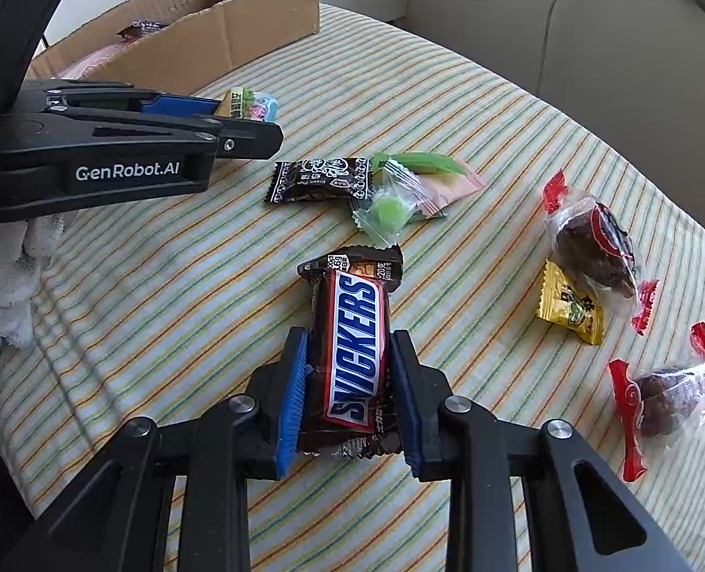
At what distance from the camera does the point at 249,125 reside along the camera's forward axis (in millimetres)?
136

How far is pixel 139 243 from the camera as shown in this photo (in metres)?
0.145

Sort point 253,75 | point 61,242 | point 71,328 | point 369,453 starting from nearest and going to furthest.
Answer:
1. point 369,453
2. point 71,328
3. point 61,242
4. point 253,75

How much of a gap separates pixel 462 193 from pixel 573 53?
47.6 cm

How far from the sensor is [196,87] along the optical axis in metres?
0.198

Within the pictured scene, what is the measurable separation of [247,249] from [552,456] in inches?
5.41

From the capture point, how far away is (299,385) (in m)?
0.095

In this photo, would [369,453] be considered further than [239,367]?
No

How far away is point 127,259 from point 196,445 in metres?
0.118

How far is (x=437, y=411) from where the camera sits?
7.9 cm

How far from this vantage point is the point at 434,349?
5.18 inches

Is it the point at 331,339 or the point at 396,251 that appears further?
the point at 396,251

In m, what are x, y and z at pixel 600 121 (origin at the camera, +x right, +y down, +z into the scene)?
(0.416, -0.258, 0.411)

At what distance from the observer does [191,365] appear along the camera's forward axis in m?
0.123

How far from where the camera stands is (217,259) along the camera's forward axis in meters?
0.144

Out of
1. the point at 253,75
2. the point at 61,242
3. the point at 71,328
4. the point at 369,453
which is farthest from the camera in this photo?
the point at 253,75

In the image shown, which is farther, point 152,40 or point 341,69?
point 341,69

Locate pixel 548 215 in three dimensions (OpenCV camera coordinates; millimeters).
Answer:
(85, -28, 128)

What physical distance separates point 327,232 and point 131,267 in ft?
0.316

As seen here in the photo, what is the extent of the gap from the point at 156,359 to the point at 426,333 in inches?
4.33

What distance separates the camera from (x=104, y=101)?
0.371ft

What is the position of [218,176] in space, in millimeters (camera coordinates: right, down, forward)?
(-71, -58, 167)

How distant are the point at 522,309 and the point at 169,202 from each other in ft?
0.584
